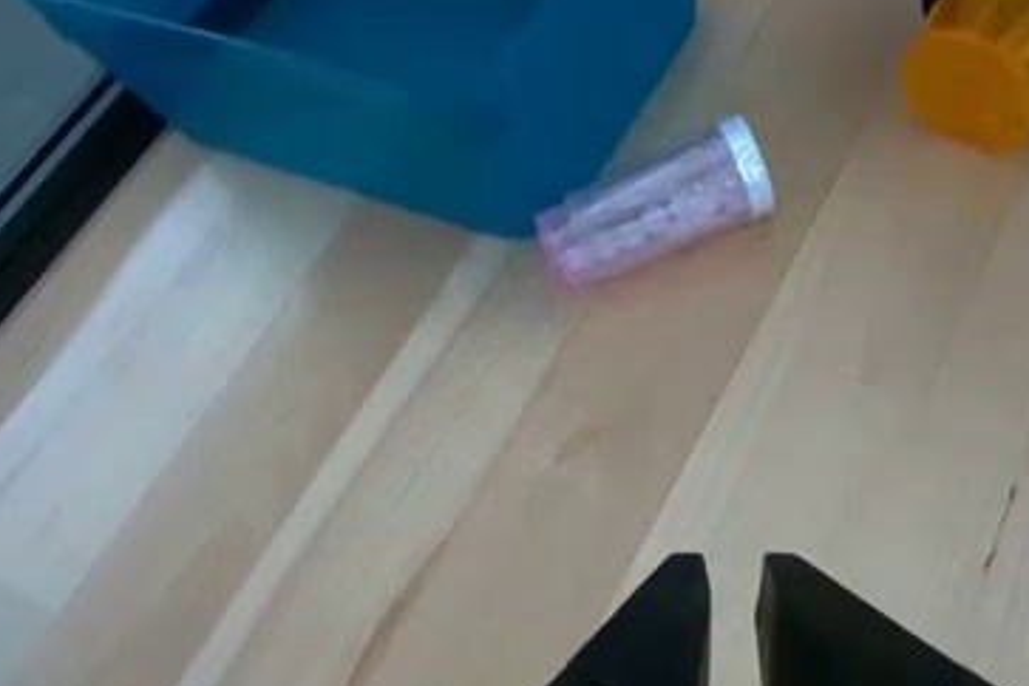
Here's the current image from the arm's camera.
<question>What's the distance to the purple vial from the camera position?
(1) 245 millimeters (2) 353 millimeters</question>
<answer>(1) 245 millimeters</answer>
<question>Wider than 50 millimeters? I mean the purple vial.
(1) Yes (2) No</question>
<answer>(2) No</answer>
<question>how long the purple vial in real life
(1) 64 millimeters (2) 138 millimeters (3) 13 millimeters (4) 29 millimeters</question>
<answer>(1) 64 millimeters</answer>
